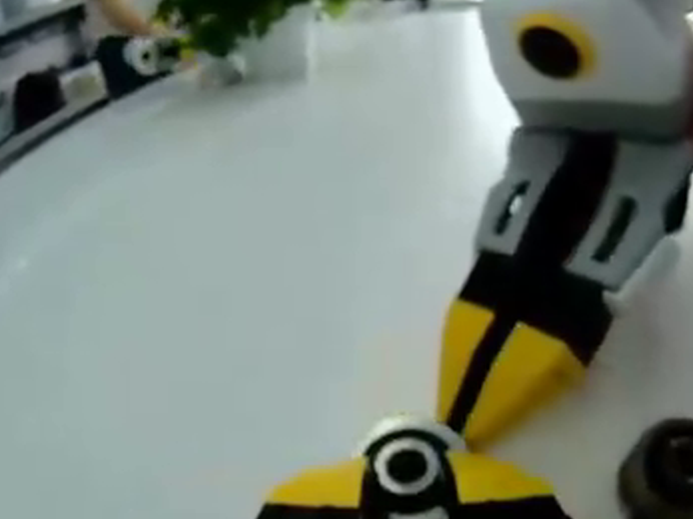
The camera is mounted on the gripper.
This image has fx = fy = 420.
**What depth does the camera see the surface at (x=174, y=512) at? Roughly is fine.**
13 centimetres

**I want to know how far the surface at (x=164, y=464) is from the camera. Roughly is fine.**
15 centimetres

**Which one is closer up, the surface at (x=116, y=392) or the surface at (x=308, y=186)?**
the surface at (x=116, y=392)

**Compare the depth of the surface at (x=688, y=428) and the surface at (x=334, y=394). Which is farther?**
the surface at (x=334, y=394)

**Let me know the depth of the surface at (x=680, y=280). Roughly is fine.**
18 centimetres

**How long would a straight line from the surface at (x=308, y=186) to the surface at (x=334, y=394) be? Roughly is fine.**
19 centimetres

